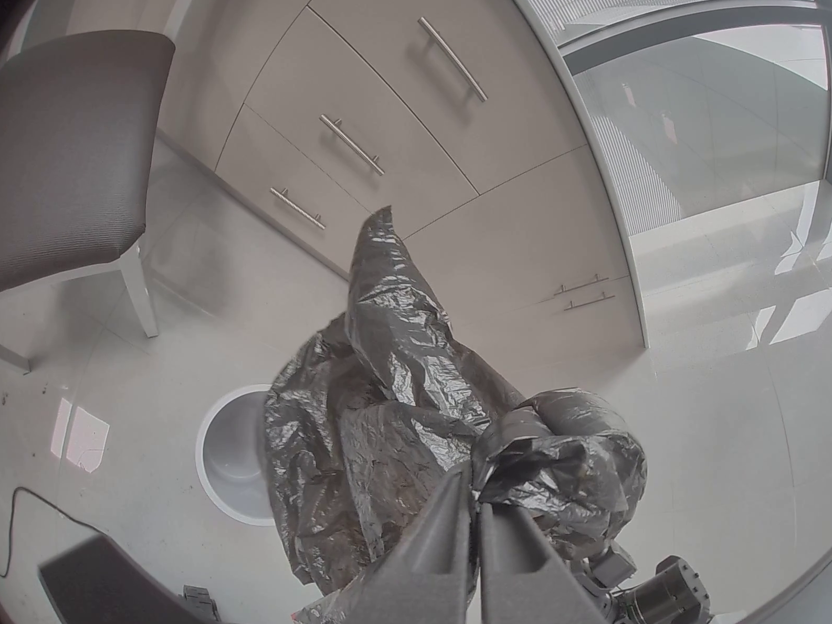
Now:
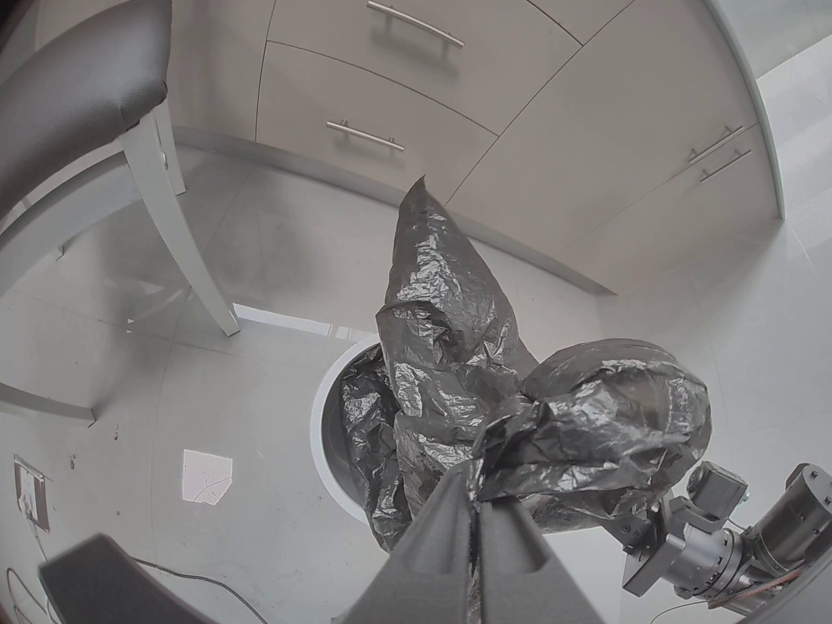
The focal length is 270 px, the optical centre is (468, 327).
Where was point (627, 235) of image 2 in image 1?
[500, 333]
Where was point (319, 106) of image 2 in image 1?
[270, 171]
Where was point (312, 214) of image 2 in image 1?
[241, 248]
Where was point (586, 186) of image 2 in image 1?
[467, 292]
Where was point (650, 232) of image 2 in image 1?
[521, 335]
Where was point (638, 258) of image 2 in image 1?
[510, 352]
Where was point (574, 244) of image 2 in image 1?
[454, 329]
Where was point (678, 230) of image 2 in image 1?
[546, 339]
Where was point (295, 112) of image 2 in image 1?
[250, 167]
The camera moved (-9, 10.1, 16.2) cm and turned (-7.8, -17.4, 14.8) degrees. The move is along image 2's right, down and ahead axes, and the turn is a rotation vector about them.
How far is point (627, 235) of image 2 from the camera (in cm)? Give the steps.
Same point in image 1: (500, 333)
Lens distortion: too large to triangulate
Depth ≈ 68.9 cm
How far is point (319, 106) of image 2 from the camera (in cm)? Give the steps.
Same point in image 1: (270, 171)
Lens distortion: too large to triangulate
Depth ≈ 36.4 cm
